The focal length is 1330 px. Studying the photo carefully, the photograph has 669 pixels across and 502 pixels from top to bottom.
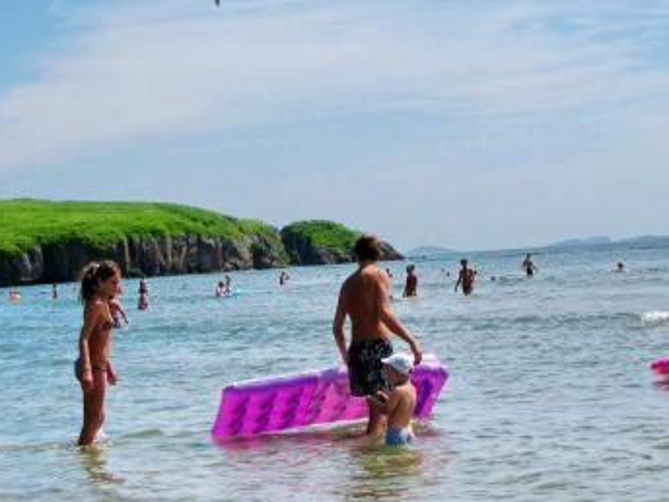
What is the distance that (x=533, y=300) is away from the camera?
4745cm

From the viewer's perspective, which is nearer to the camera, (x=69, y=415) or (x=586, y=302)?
(x=69, y=415)

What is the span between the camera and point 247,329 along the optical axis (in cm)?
3735

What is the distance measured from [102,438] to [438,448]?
3701 millimetres

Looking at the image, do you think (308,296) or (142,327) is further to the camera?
(308,296)

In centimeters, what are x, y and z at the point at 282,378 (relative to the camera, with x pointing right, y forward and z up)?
(-55, 1433, -136)

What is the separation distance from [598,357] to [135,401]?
825 cm

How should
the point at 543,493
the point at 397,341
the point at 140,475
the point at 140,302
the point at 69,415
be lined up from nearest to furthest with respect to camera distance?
1. the point at 543,493
2. the point at 140,475
3. the point at 69,415
4. the point at 397,341
5. the point at 140,302

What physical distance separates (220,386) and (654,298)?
28.2m

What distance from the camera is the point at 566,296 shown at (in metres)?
49.9

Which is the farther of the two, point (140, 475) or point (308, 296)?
point (308, 296)

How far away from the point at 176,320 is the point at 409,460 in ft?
116

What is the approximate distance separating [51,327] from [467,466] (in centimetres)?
3609

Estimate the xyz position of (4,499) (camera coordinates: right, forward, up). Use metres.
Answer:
(-2.72, 11.01, -2.05)

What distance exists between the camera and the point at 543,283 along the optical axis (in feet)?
222

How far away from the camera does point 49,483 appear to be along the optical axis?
11.7m

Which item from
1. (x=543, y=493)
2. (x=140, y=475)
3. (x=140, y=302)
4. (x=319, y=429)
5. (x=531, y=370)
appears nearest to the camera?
(x=543, y=493)

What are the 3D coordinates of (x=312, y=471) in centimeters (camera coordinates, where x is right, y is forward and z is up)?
(-19, 1147, -188)

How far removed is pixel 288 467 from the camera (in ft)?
38.7

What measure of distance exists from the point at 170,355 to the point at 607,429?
1615cm

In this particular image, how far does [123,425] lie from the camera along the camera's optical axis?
15.6 metres

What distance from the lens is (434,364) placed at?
48.2 ft

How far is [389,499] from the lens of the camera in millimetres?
9951
